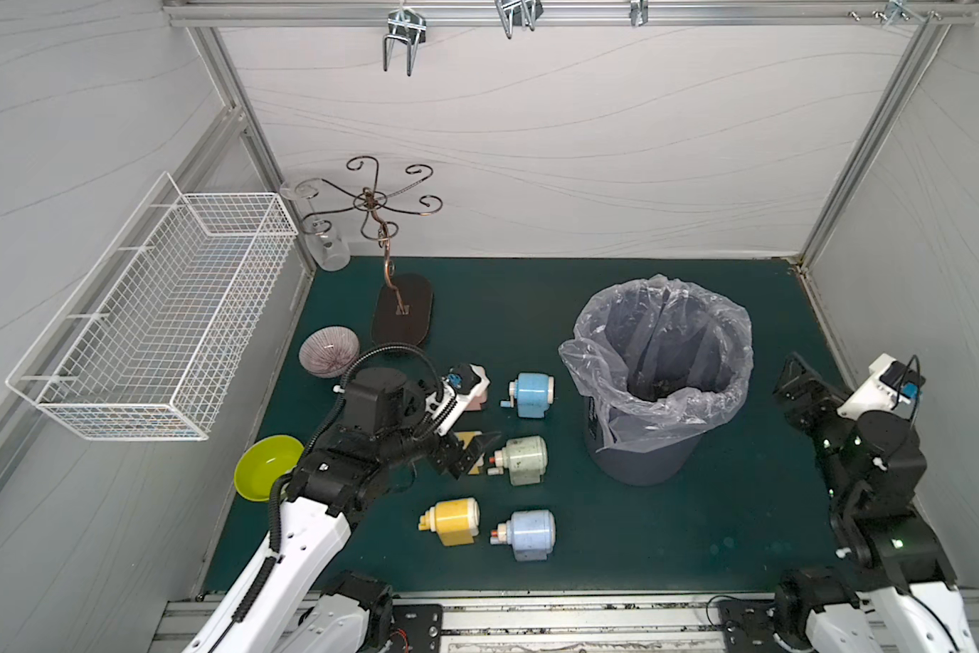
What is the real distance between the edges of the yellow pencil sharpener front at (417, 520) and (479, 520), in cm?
9.3
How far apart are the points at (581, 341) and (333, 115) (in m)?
0.665
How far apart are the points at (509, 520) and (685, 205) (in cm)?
78.3
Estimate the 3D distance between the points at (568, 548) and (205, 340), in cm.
59.4
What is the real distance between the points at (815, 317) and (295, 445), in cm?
107.8
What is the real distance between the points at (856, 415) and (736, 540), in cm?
32.1
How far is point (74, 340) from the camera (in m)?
0.596
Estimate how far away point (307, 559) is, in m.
0.481
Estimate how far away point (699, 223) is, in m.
1.201
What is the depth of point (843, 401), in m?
0.631
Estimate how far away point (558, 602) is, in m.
0.785
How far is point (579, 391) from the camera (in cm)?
73.7
